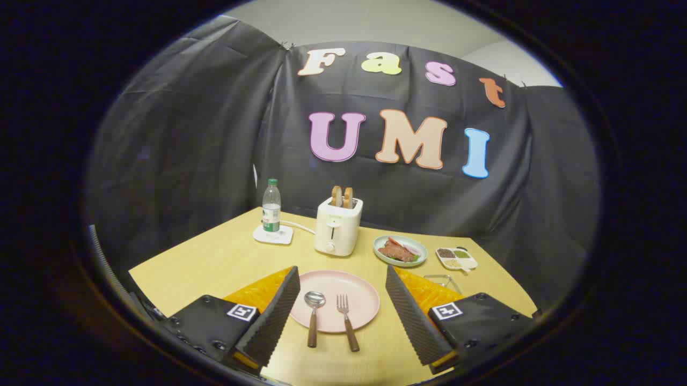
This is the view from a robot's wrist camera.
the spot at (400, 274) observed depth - 123mm
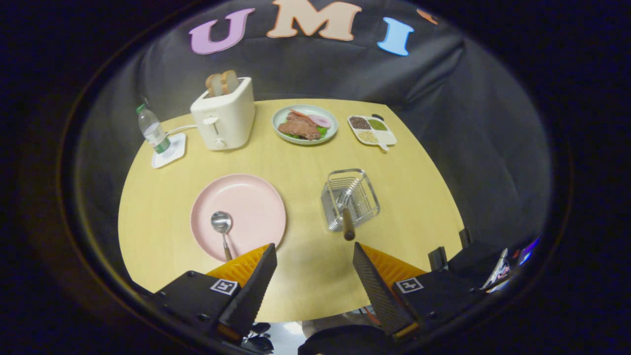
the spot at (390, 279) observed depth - 79mm
